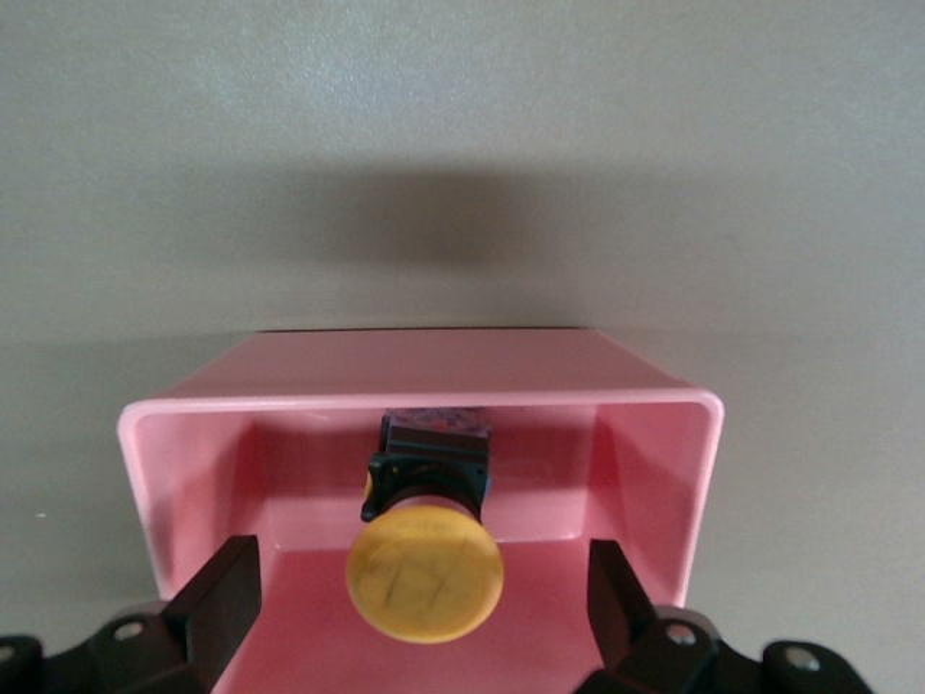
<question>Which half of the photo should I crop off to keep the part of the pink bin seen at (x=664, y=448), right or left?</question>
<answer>left</answer>
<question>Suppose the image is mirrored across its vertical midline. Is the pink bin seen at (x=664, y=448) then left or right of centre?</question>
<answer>left</answer>
